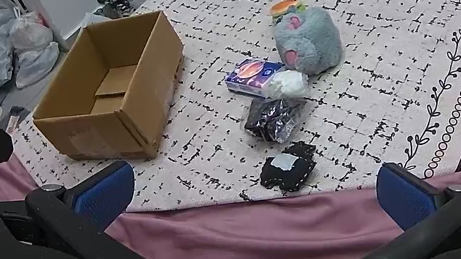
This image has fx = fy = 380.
Quick one: the grey-blue plush at (309, 41) narrower than 0.04 m?
(a) No
(b) Yes
a

Left or right: in which direction does the grey-blue plush at (309, 41) need to move to be horizontally centred, with the camera kept still?
(a) left
(b) right
a

the move from the burger toy at (285, 6) to the blue tissue pack at (249, 76) in camera left/right, up/down, forward/back?
(a) 0.05 m to the left, 0.10 m up, 0.07 m back
(b) 0.05 m to the left, 0.10 m down, 0.07 m back
(c) 0.05 m to the right, 0.10 m down, 0.07 m back
(d) 0.05 m to the right, 0.10 m up, 0.07 m back
b

